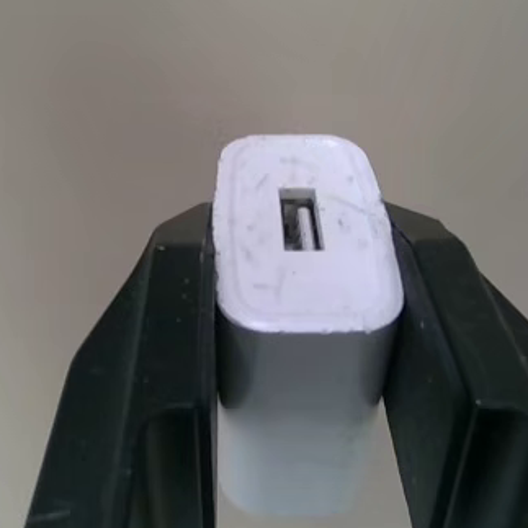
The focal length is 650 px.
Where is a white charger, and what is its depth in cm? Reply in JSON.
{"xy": [309, 280], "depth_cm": 7.8}
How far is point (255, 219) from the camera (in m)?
0.086
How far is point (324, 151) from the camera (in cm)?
9.7
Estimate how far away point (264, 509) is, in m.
0.102
